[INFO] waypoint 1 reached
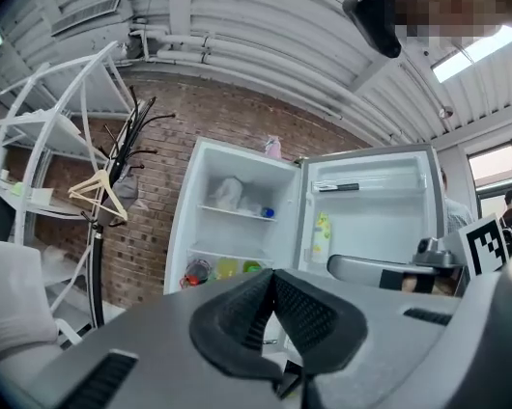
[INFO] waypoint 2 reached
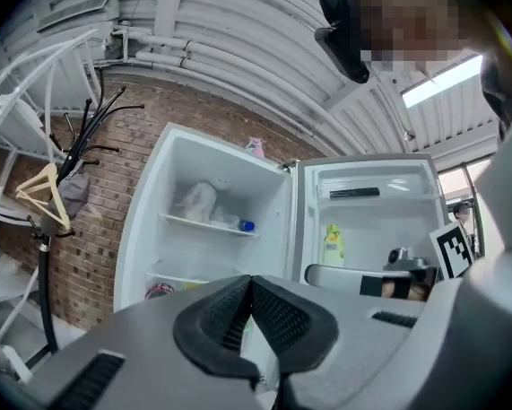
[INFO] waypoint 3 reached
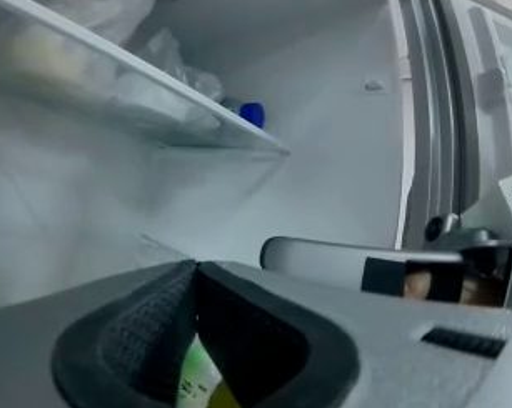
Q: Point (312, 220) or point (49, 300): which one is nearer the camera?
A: Point (49, 300)
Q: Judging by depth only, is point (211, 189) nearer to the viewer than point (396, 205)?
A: Nope
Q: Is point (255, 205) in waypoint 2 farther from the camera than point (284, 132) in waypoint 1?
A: Nope
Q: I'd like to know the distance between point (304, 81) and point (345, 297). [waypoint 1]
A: Around 169.6 cm
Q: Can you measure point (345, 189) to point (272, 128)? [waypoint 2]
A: Around 139.4 cm
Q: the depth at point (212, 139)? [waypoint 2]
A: Around 41.4 cm
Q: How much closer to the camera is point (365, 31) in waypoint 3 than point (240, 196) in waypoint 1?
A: 55.0 cm
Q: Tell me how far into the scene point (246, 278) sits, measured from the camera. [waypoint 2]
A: Around 9.8 cm
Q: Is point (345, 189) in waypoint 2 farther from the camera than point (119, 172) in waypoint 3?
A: Nope
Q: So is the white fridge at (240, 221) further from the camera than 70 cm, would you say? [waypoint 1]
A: Yep
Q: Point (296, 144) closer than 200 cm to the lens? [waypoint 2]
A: Yep
